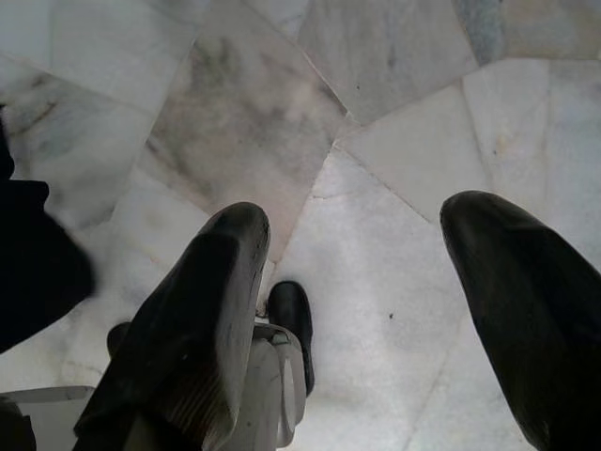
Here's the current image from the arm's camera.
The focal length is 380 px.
Operator: Identify the one closer to the camera: the point at column 296, row 232 or the point at column 554, row 233.
Robot: The point at column 554, row 233 is closer.
Operator: If you measured from the camera, would the point at column 493, row 241 or the point at column 161, row 128 be closer?
Robot: That would be the point at column 493, row 241.
Operator: From where this photo was taken, how far away is the point at column 297, row 256?
Robot: About 633 millimeters from the camera.
Operator: Estimate how far from the lens the point at column 386, row 415 is.
Robot: That's 611 millimeters.
Operator: depth from camera for the point at column 392, row 92
Robot: Roughly 640 millimeters from the viewpoint.
Operator: I need the actual distance from the point at column 386, row 415 to the point at column 296, row 232, not the on-screen one.
Robot: It comes to 331 millimeters.
